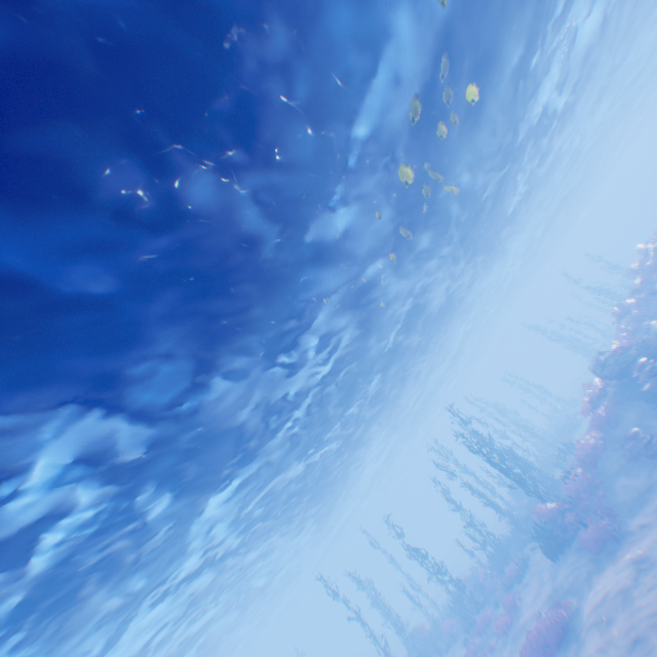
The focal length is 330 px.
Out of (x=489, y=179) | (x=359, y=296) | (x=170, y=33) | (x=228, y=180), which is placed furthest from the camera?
(x=489, y=179)

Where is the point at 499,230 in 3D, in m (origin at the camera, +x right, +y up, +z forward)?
(12.96, 7.43, 24.91)

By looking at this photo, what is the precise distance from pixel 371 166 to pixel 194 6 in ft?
20.0

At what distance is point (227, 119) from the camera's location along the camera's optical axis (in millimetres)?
6352

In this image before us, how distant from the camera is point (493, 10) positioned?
10383 mm

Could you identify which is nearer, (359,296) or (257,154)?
(257,154)

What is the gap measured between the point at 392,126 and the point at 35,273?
31.6ft

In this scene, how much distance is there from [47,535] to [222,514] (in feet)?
28.2

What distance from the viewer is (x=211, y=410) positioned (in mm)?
10992

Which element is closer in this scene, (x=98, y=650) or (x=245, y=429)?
(x=245, y=429)

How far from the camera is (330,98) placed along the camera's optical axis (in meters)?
7.76

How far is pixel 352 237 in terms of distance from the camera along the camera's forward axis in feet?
37.7

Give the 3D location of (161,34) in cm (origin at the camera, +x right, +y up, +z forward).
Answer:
(-254, 447, 500)

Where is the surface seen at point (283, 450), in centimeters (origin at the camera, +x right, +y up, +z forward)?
(-237, -646, 1744)

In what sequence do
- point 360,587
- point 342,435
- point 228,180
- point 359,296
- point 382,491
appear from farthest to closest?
point 382,491 > point 360,587 > point 342,435 > point 359,296 > point 228,180

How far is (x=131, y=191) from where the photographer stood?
584cm

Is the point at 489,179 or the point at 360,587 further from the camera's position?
the point at 360,587

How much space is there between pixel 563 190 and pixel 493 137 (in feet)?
86.0

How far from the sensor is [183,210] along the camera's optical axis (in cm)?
669

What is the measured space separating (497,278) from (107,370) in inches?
1416

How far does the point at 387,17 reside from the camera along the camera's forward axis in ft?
25.3

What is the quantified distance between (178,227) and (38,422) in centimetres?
503

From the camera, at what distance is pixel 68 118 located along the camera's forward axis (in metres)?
4.75
